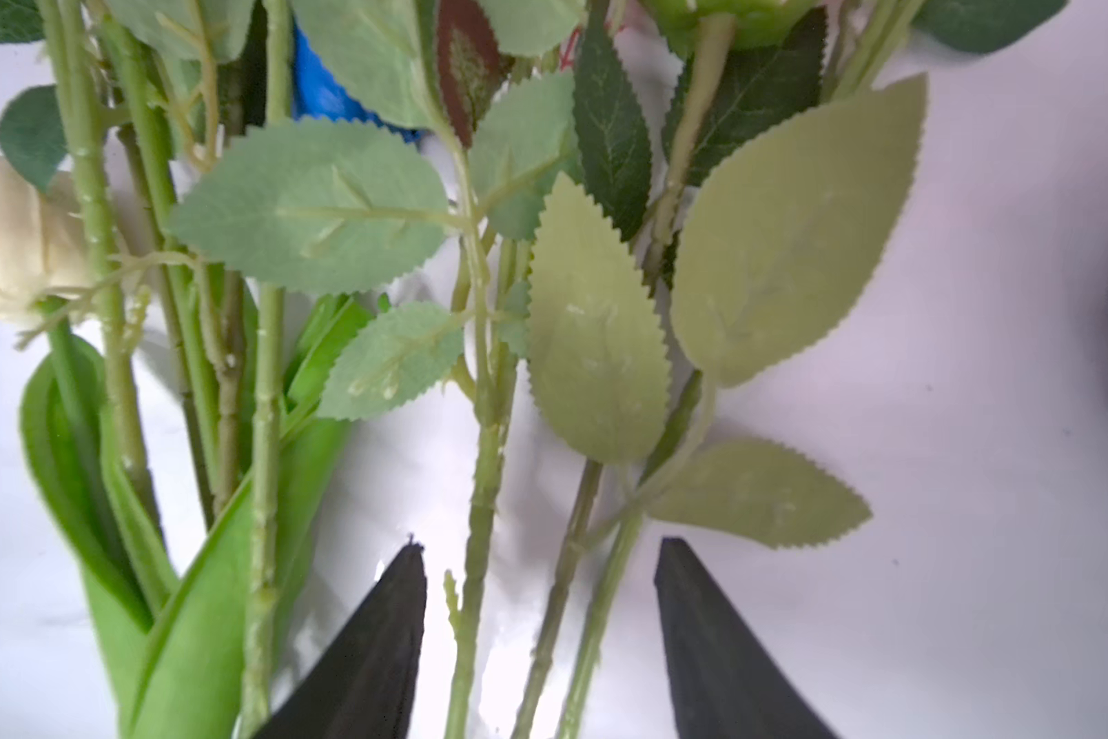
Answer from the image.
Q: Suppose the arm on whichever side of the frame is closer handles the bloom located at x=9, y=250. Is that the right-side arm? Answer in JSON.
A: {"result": "no"}
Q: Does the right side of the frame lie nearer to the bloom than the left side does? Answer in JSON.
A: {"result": "no"}
